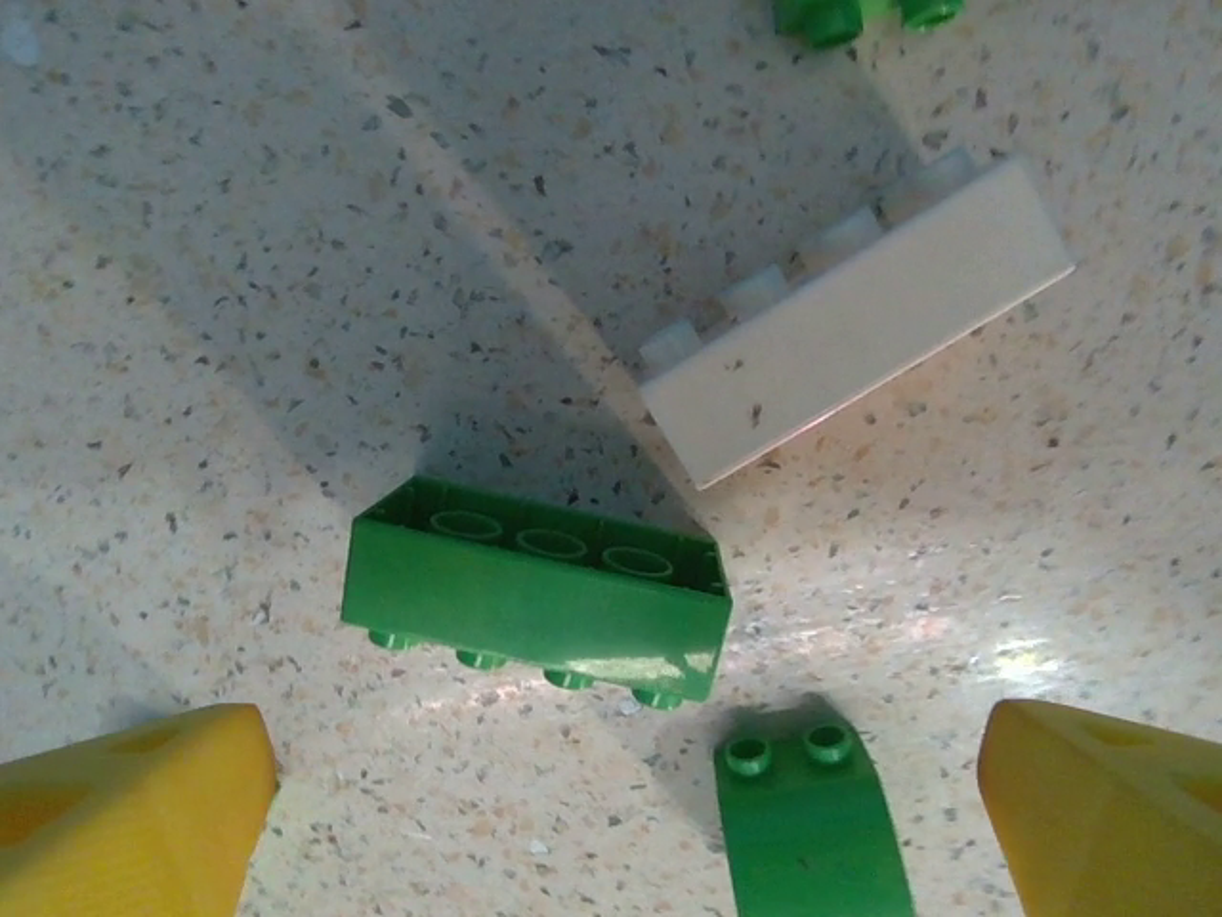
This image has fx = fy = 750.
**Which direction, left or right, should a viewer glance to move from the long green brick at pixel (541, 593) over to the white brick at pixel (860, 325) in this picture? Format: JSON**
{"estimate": "right"}

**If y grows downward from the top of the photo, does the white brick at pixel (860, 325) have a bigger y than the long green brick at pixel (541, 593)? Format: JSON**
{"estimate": "no"}

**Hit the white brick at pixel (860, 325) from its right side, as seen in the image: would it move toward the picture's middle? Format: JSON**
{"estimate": "yes"}

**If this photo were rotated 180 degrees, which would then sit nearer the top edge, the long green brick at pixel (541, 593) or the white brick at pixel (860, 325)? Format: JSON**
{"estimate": "the long green brick"}

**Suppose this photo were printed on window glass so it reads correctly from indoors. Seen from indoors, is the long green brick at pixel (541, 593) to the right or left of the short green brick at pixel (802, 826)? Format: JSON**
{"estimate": "left"}

